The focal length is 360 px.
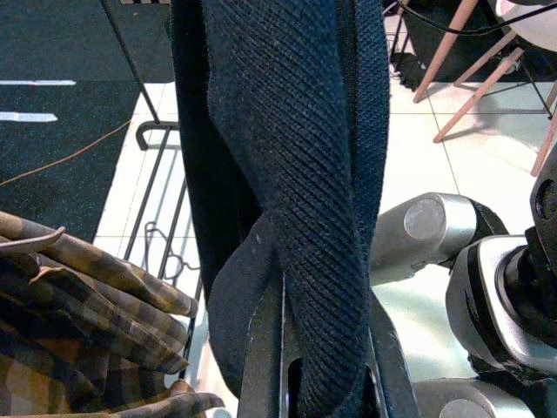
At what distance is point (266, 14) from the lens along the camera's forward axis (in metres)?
0.062

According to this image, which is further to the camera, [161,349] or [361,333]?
[161,349]

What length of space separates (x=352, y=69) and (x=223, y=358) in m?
0.110

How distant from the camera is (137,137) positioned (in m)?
1.234

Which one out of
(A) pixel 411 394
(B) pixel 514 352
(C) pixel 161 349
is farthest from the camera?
(C) pixel 161 349

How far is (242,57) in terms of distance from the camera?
6.7 centimetres

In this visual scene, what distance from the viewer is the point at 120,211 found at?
1.152 meters

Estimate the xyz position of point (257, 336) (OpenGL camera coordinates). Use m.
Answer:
(-0.005, -0.025, -0.069)

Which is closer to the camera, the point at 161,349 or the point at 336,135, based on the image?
the point at 336,135

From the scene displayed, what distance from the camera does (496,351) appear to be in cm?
26.9

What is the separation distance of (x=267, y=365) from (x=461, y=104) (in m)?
1.543

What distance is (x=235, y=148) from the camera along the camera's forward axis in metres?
0.093

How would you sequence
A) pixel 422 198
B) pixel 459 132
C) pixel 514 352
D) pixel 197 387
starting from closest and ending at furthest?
pixel 514 352
pixel 422 198
pixel 197 387
pixel 459 132

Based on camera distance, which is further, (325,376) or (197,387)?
(197,387)

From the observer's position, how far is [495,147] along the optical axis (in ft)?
4.107

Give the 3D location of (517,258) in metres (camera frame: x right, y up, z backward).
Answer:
(0.178, -0.038, -0.267)

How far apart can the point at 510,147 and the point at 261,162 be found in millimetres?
1449

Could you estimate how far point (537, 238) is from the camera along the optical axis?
231 mm

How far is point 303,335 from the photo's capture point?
6.5 centimetres

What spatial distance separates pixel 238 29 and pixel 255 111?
1.5 centimetres

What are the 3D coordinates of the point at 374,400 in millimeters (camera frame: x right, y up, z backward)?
(16, -34, -63)

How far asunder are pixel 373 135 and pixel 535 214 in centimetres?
22.0
